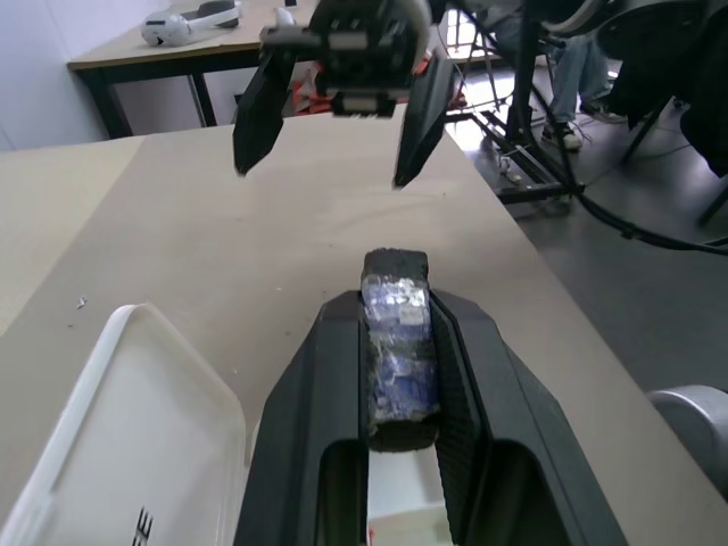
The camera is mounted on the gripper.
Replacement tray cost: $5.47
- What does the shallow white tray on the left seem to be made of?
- Plastic
- Pick the nearer of the spot at (444, 425) and the spot at (329, 39). Answer in a sentence.
- The nearer one is the spot at (444, 425).
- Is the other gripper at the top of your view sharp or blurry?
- Blurry
- How much further from the lens than the spot at (722, 523) is the spot at (423, 198)? In inches, please. Roughly is fine. Tell me briefly.
- Around 10 in, I think.
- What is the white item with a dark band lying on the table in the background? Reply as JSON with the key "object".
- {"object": "headphones"}
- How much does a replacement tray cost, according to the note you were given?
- $5.47
- Which has the lower depth value, the spot at (125, 421) or the spot at (36, 478)? Tell me briefly.
- Looks like the spot at (36, 478).
